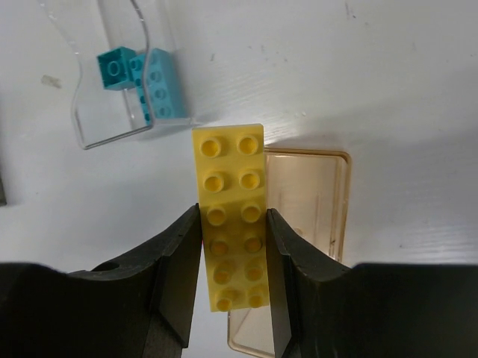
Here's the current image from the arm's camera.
The lateral offset of the cyan lego at (113,63) from the gripper fingertips is 11.8 centimeters to the left.
Right now, the yellow brick at (228,152) is 3.5 centimeters from the gripper tips.
Along the gripper's pointing direction, the cyan lego at (113,63) lies ahead of the fingertips by 17.3 centimeters.
